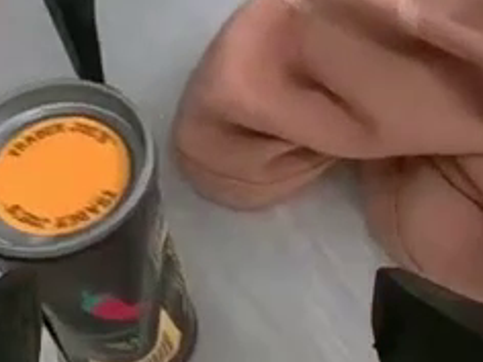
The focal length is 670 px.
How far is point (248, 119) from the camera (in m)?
0.237
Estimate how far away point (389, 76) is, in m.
0.220
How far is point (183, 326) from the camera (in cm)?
20.5
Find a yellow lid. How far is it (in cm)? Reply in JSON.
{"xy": [54, 178], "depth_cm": 14.8}
